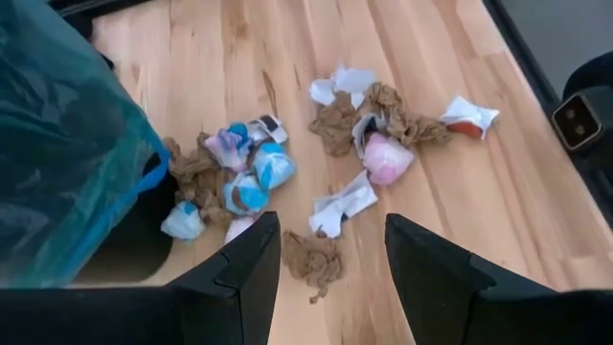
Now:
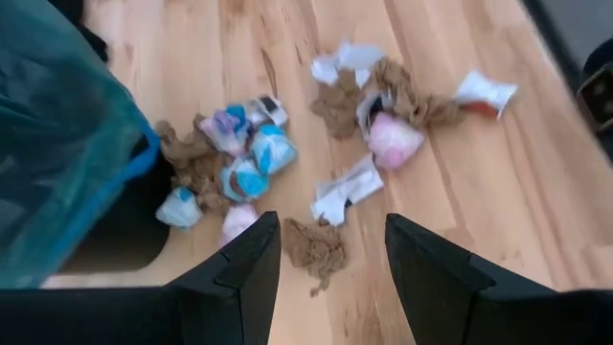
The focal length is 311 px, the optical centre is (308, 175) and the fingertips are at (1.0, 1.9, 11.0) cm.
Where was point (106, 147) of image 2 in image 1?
[122, 162]
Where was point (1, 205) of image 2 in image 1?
[29, 216]
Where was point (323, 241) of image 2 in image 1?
[320, 252]
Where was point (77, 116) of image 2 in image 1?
[97, 134]
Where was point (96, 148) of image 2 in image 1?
[113, 163]
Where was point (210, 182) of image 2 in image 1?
[213, 196]
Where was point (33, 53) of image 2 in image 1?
[65, 78]
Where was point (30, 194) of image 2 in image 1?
[54, 205]
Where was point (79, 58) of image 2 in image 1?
[102, 81]
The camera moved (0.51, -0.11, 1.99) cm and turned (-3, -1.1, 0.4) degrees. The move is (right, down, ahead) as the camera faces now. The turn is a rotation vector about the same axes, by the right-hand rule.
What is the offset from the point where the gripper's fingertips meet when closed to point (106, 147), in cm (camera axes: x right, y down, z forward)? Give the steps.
In image 1: (122, 162)
Lens distortion: small
Corrected for the turn = (122, 162) rotated by (3, 1.1, -0.4) degrees = (129, 147)
Parallax in x = 129 - 106 = 23 px
Pixels from centre = 129 - 308 = -179 px
Depth = (focal length * move right - pixels from centre * move ahead) / parallax = (311 * 0.51 - (-179) * 1.99) / 23 = (158.61 - (-356.21)) / 23 = 514.82 / 23 = 22.4 cm
Right of the camera ~ -14.7 cm
Down from the camera ~ -2.1 cm
Offset = (right, down, depth) - fingertips = (-14.7, -2.1, 22.4) - (1.0, 1.9, 11.0) = (-15.7, -4.0, 11.4) cm
Is that point where the fingertips would close? no
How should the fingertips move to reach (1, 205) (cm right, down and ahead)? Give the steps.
In image 1: (29, 216)
Lens distortion: small
Corrected for the turn = (29, 216) rotated by (3, 1.1, -0.4) degrees = (41, 201)
Parallax in x = 41 - 1 = 40 px
Pixels from centre = 41 - 308 = -267 px
Depth = (focal length * move right - pixels from centre * move ahead) / parallax = (311 * 0.51 - (-267) * 1.99) / 40 = (158.61 - (-531.33)) / 40 = 689.94 / 40 = 17.2 cm
Right of the camera ~ -17.2 cm
Down from the camera ~ 1.7 cm
Offset = (right, down, depth) - fingertips = (-17.2, 1.7, 17.2) - (1.0, 1.9, 11.0) = (-18.2, -0.2, 6.2) cm
Is that point where the fingertips would close? no
